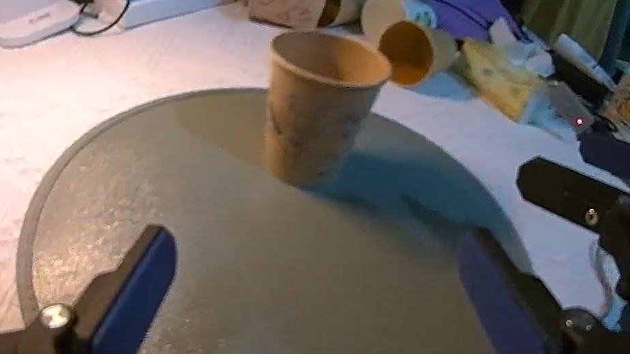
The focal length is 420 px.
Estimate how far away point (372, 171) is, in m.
0.300
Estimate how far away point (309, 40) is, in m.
0.272
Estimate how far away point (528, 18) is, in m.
1.068
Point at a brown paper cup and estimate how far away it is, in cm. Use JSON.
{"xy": [329, 124], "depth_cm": 23.7}
